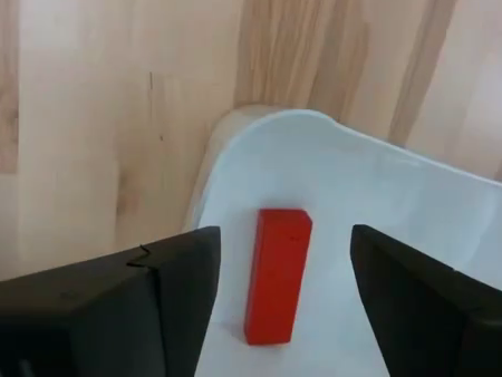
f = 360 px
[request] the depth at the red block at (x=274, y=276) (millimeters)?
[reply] ~199 mm
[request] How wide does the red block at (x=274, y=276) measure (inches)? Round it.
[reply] ~1 in
